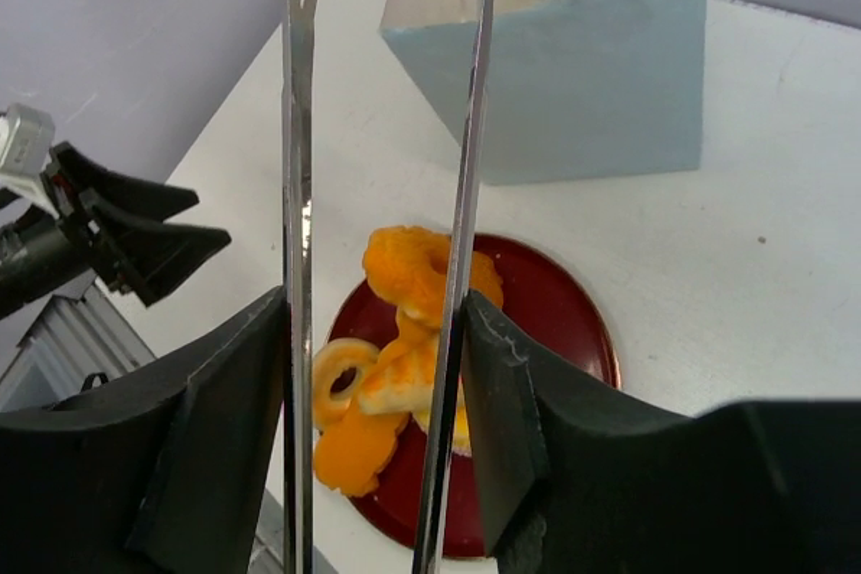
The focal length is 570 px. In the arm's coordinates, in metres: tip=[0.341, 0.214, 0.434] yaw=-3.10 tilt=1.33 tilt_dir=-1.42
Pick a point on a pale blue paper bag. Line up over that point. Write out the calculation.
Pale blue paper bag: pixel (596, 77)
Going straight down, the gripper lands at: (586, 432)
Error right in the picture ~ 0.059 m
Error up in the picture ~ 0.221 m
Picture right, in the arm's axes = (cos(yaw), sin(yaw)) = (cos(-3.10), sin(-3.10)) = (-0.999, -0.042)
Picture up, in the arm's axes = (-sin(yaw), cos(yaw)) = (0.042, -0.999)
Move = error right * picture right + error up * picture up = 0.059 * (-0.999, -0.042) + 0.221 * (0.042, -0.999) = (-0.050, -0.223) m
Target = tip + move = (0.341, 0.214) + (-0.050, -0.223) = (0.291, -0.009) m
Distance to move = sqrt((-0.050)**2 + (-0.223)**2) = 0.229 m
Already lined up (within 0.02 m)? 0.229 >= 0.02, so no
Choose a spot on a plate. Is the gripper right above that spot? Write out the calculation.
Plate: pixel (551, 307)
Going straight down, the gripper lands at: (586, 432)
Error right in the picture ~ -0.018 m
Error up in the picture ~ 0.116 m
Picture right, in the arm's axes = (cos(yaw), sin(yaw)) = (cos(-3.10), sin(-3.10)) = (-0.999, -0.042)
Picture up, in the arm's axes = (-sin(yaw), cos(yaw)) = (0.042, -0.999)
Move = error right * picture right + error up * picture up = -0.018 * (-0.999, -0.042) + 0.116 * (0.042, -0.999) = (0.023, -0.115) m
Target = tip + move = (0.341, 0.214) + (0.023, -0.115) = (0.364, 0.099) m
Distance to move = sqrt(0.023**2 + (-0.115)**2) = 0.117 m
Lined up (within 0.02 m)? 0.117 >= 0.02, so no
